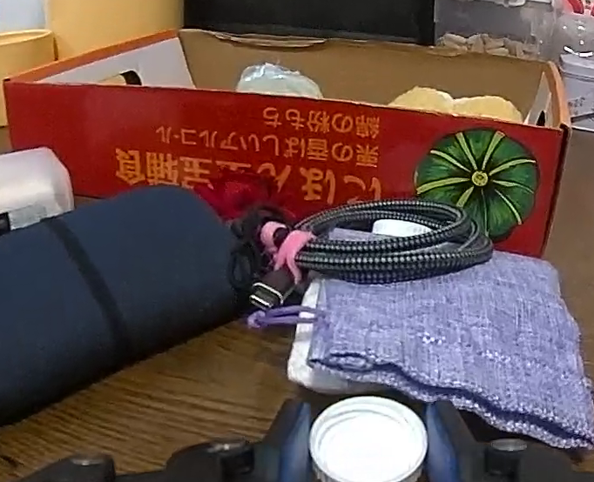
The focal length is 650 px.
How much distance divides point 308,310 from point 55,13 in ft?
1.663

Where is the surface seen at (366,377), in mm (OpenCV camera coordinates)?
(19, 39, 181)

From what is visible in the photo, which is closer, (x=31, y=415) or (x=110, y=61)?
(x=31, y=415)

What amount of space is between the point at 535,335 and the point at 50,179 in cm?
23.5

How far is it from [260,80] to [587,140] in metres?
0.300

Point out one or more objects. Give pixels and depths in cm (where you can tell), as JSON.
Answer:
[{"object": "navy zip case", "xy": [62, 289], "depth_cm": 22.0}, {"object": "open red cardboard box", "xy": [279, 157], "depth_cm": 33.0}, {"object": "purple cloth pouch", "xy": [454, 331], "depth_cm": 19.7}, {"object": "coiled cable", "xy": [392, 239]}, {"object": "white bottle cap", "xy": [368, 449], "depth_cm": 13.7}]

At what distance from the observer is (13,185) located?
0.984ft

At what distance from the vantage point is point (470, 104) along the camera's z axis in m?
0.367

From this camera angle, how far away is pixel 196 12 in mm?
697

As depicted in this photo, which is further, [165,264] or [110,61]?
[110,61]

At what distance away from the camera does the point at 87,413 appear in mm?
209

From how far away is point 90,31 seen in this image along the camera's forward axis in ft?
1.879

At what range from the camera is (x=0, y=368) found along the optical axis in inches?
7.68

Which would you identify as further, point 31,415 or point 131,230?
point 131,230

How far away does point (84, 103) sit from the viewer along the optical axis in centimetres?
35.4

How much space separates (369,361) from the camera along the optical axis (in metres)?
0.181

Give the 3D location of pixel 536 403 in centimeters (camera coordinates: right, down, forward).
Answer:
(6.9, 4.7, 17.5)

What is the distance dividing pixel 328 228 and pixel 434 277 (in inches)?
2.83
